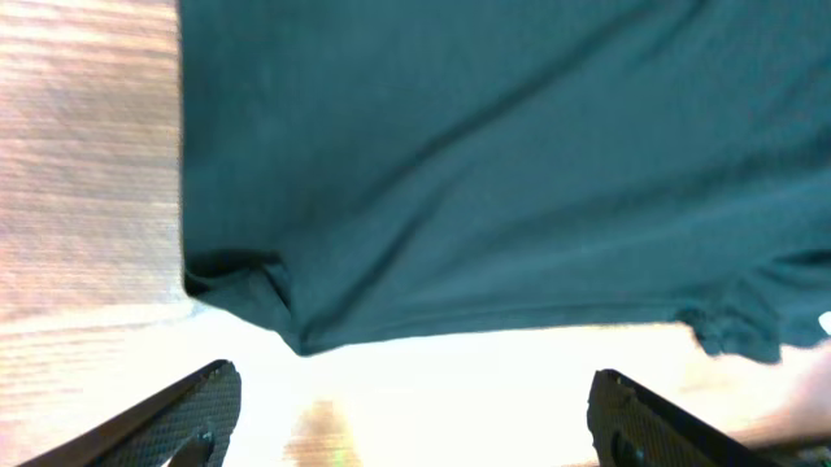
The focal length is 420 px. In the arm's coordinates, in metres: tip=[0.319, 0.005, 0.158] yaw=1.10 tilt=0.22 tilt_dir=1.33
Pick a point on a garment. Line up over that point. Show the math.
Garment: pixel (483, 164)
Going straight down, the gripper lands at: (354, 181)
Error right in the picture ≈ 0.079 m
Error up in the picture ≈ 0.006 m
Picture right, in the arm's axes = (cos(yaw), sin(yaw)) = (cos(1.10), sin(1.10)) = (0.454, 0.891)
Picture up, in the arm's axes = (-sin(yaw), cos(yaw)) = (-0.891, 0.454)
Move = error right × picture right + error up × picture up = 0.079 × (0.454, 0.891) + 0.006 × (-0.891, 0.454) = (0.031, 0.073) m
New position = tip + move = (0.319, 0.005) + (0.031, 0.073) = (0.350, 0.078) m
Distance to move = √(0.031² + 0.073²) = 0.079 m
Lined up before moving (within 0.02 m)? 0.079 ≥ 0.02, so no
